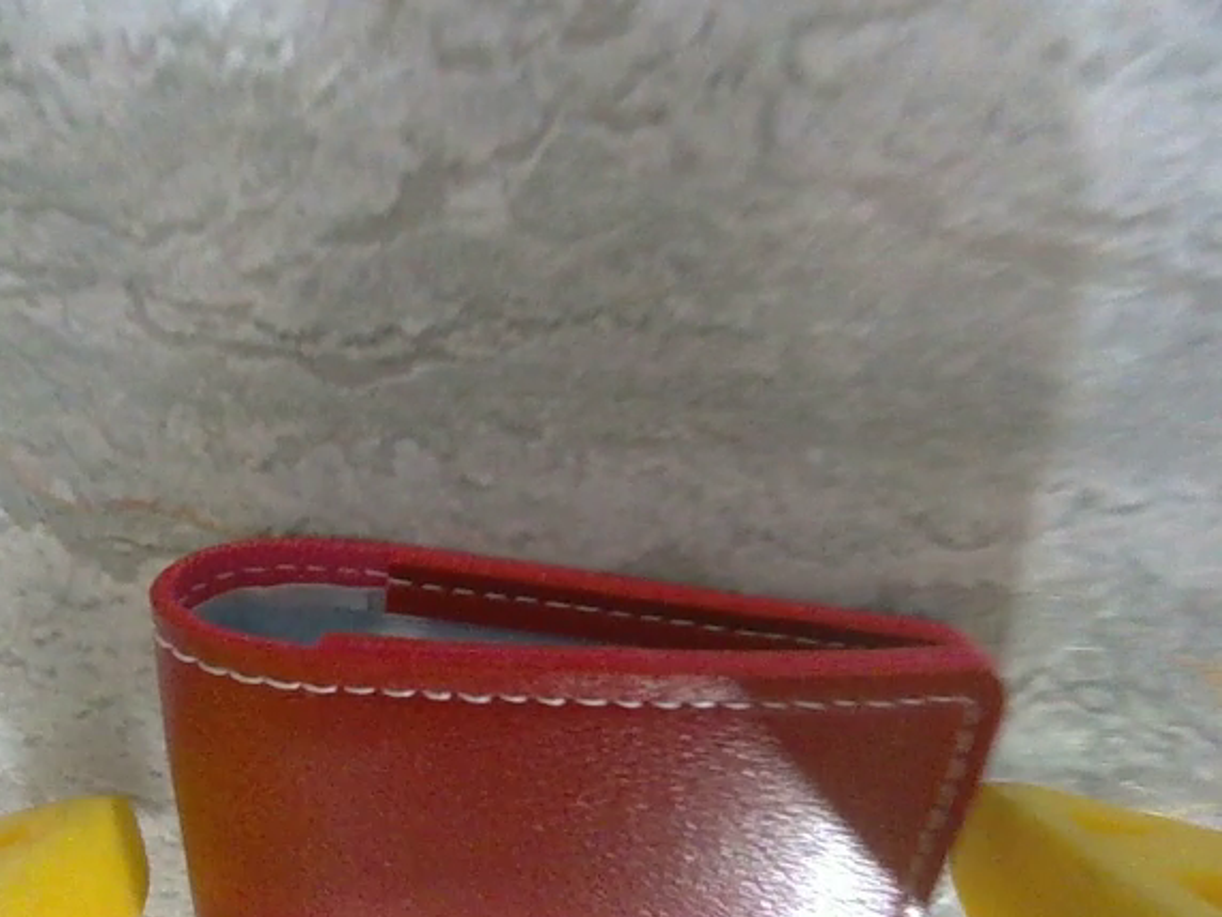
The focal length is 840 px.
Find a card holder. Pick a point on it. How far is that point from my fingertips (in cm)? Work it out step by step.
Where the fingertips would meet: at (550, 830), depth ~ 9.3 cm
Card holder: at (562, 834), depth ~ 7.5 cm
Forward = object depth - fingertip depth = 7.5 - 9.3 = -1.8 cm
Right of the fingertips ~ 0.1 cm
Down from the fingertips ~ -0.7 cm
Distance = sqrt(forward**2 + right**2 + down**2) = sqrt((-1.8)**2 + 0.1**2 + (-0.7)**2) = 1.9 cm
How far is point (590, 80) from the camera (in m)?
0.064
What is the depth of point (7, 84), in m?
0.066
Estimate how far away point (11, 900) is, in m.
0.073
